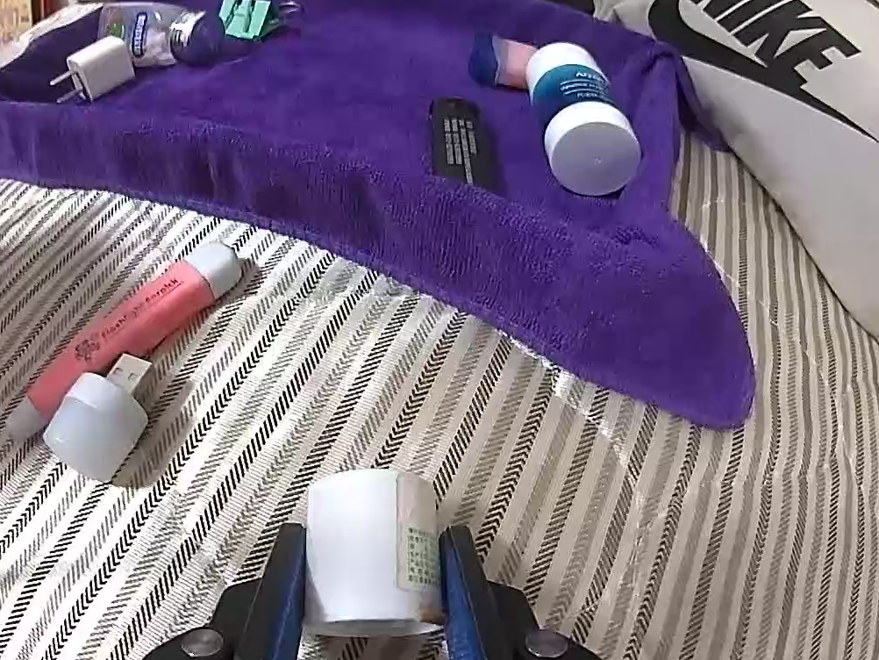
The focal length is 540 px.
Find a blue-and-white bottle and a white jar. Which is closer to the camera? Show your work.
Blue-and-white bottle: at (583, 113), depth ≈ 16.3 cm
White jar: at (368, 562), depth ≈ 9.8 cm
Compare the depths: 9.8 < 16.3
Closer to the camera: white jar
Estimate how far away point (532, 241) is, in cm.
13.1
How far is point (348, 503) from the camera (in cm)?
10.4
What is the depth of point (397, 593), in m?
0.096
